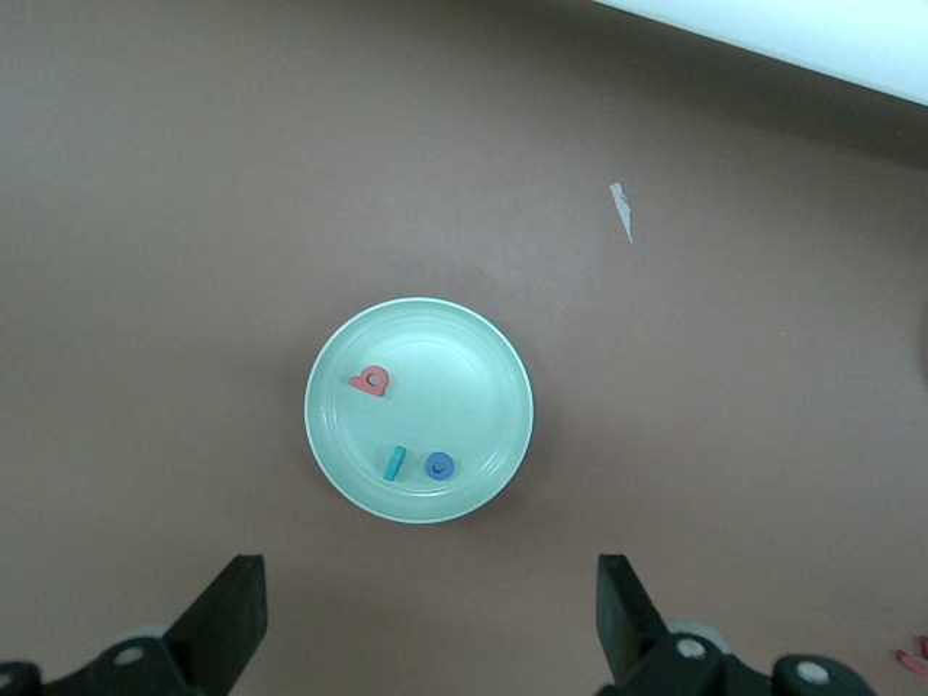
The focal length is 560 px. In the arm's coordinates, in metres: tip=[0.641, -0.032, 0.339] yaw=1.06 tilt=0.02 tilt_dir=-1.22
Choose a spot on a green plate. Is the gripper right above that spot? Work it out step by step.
Green plate: pixel (456, 399)
Spot straight below the gripper: (463, 382)
Error right in the image ~ -0.006 m
Error up in the image ~ -0.015 m
Image right, in the arm's axes = (cos(yaw), sin(yaw)) = (cos(1.06), sin(1.06)) = (0.489, 0.872)
Image up, in the arm's axes = (-sin(yaw), cos(yaw)) = (-0.872, 0.489)
Move = error right * image right + error up * image up = -0.006 * (0.489, 0.872) + (-0.015) * (-0.872, 0.489) = (0.010, -0.013) m
Goal = tip + move = (0.641, -0.032) + (0.010, -0.013) = (0.651, -0.045) m
Distance to move = sqrt(0.010**2 + (-0.013)**2) = 0.016 m
Lined up (within 0.02 m)? 0.016 < 0.02, so yes
